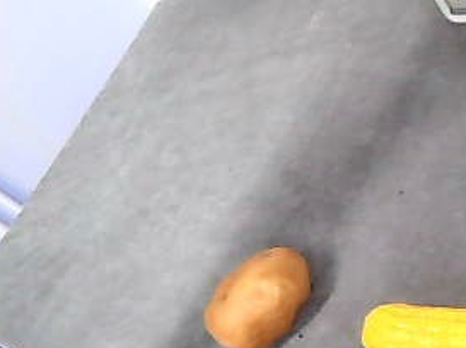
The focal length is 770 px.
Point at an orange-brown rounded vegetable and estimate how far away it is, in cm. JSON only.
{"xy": [260, 297], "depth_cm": 57.4}
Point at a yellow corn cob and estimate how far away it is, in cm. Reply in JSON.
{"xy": [415, 338], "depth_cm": 48.9}
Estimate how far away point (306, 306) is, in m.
0.609
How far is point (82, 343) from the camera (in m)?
0.749
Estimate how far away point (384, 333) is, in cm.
50.2
